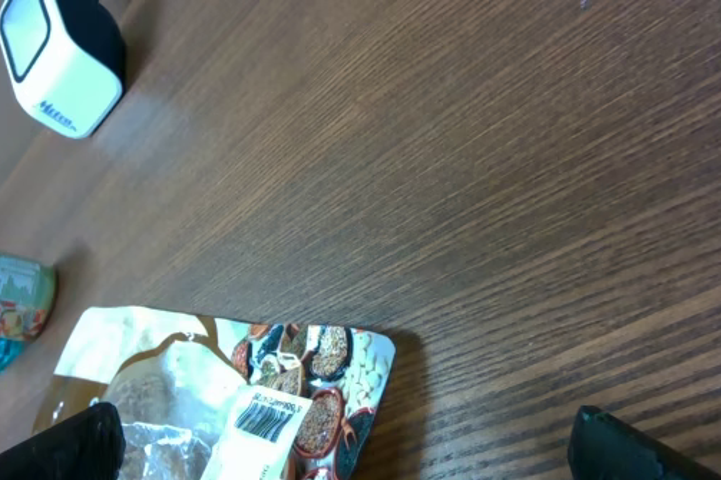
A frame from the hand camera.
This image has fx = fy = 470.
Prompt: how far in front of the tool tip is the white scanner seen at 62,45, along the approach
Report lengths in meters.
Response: 0.336

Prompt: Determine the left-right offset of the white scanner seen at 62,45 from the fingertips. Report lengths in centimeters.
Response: left: 23.2

